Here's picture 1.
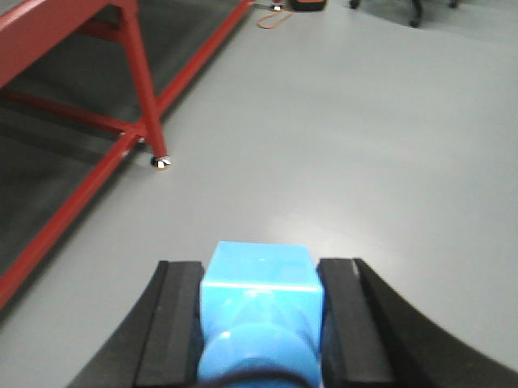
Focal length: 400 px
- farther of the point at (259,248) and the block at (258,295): the point at (259,248)
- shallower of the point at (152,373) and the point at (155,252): the point at (152,373)
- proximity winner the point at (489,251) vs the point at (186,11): the point at (489,251)
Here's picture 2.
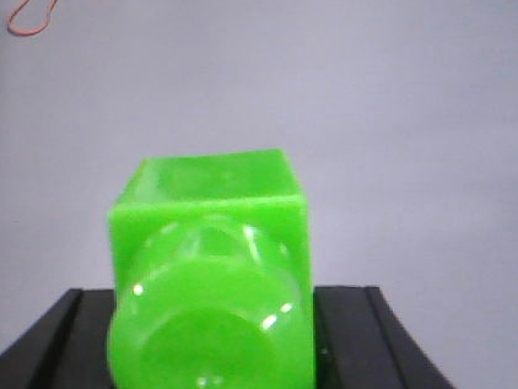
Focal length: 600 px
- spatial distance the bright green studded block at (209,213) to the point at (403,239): 129 cm
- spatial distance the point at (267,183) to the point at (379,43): 165 cm
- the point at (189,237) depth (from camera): 10 cm
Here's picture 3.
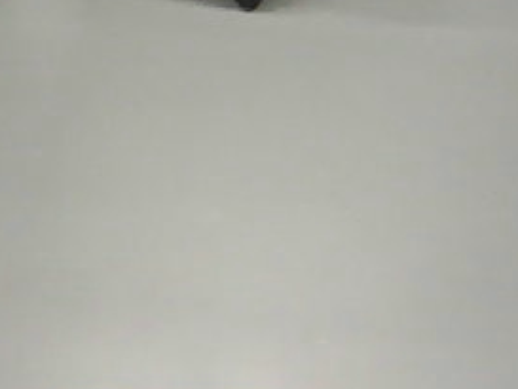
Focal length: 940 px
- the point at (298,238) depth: 157 cm
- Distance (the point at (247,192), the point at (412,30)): 57 cm
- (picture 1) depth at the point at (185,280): 12 cm
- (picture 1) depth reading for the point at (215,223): 142 cm
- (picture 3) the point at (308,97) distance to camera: 181 cm
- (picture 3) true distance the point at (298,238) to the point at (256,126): 27 cm
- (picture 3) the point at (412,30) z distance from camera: 197 cm
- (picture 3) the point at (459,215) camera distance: 164 cm
